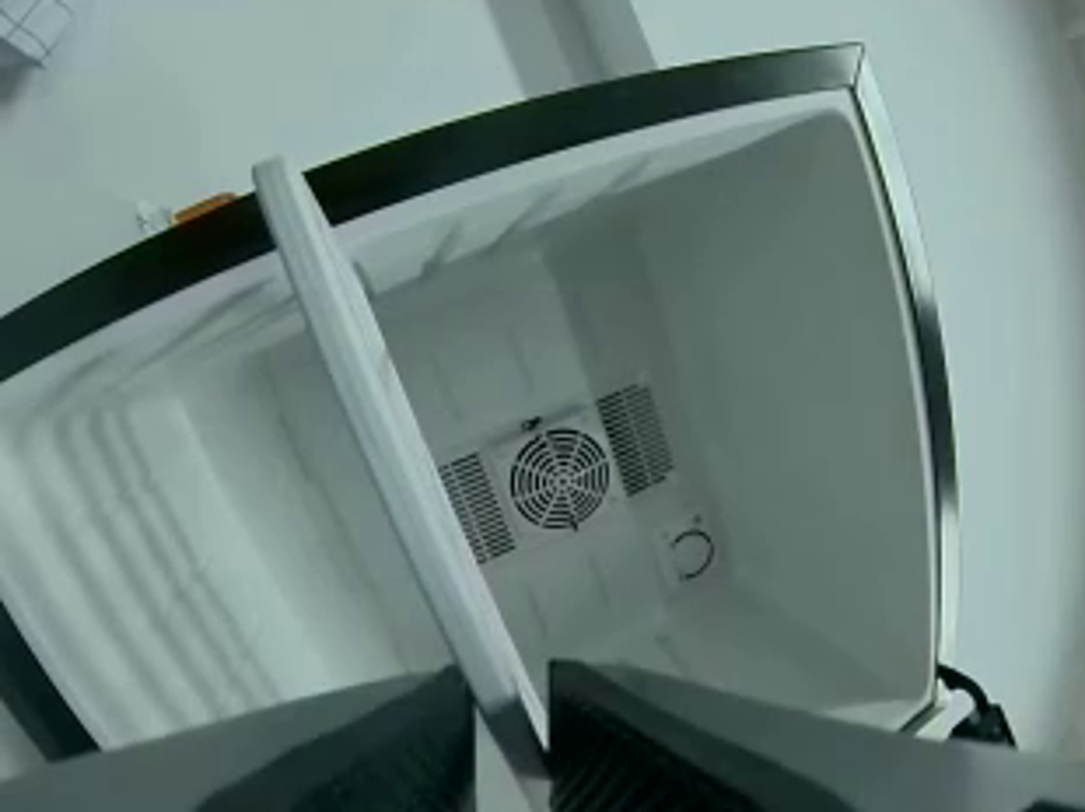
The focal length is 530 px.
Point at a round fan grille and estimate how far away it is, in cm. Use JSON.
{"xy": [561, 477], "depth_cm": 42.0}
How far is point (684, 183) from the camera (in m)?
0.326
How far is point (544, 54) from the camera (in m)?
0.724
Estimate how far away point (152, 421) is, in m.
0.307
